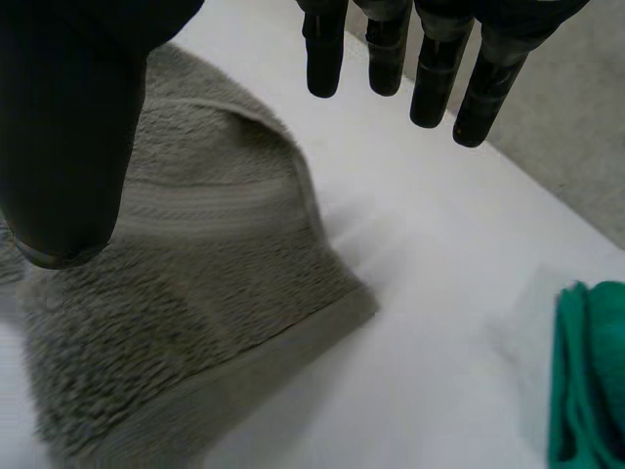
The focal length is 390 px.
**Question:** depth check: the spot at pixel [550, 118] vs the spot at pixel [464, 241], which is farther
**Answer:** spot at pixel [550, 118]

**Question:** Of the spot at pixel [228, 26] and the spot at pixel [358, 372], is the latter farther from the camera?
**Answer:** No

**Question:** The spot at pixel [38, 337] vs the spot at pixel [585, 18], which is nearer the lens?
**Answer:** spot at pixel [38, 337]

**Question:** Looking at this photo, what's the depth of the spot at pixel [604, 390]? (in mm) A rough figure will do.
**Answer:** 239

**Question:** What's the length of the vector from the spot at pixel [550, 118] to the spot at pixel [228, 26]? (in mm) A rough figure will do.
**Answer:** 440

